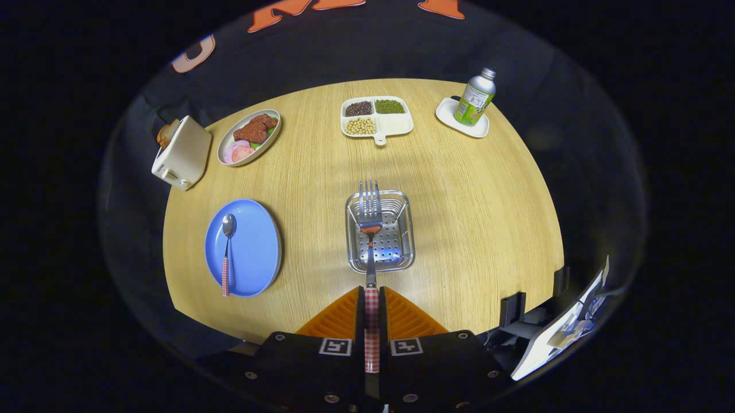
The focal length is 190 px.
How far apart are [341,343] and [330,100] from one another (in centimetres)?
55.6

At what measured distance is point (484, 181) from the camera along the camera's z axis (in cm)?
31.7

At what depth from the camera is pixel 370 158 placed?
0.344 metres

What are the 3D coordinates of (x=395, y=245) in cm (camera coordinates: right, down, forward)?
(3.5, 5.6, 28.6)

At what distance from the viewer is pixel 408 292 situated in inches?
10.64

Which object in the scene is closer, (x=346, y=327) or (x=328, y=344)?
(x=328, y=344)

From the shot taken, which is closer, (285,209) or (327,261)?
(327,261)

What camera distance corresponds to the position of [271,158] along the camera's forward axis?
36.4 centimetres

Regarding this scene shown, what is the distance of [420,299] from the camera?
266 millimetres

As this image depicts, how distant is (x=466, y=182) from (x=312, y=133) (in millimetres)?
347

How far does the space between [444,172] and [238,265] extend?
45.0 cm

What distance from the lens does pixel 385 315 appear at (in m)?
0.097

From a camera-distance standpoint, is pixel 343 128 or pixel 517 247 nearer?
pixel 517 247

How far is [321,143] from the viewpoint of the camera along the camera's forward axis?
364mm

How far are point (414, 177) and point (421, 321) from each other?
0.284m

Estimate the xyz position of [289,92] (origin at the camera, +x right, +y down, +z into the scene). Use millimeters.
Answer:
(-293, -493, 477)

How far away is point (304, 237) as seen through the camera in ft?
1.014

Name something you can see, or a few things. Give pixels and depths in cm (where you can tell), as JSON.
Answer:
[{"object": "wire cutlery holder", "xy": [385, 233]}, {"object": "spoon", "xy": [227, 246], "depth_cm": 29.2}, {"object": "blue plate", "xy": [252, 246], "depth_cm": 29.9}]
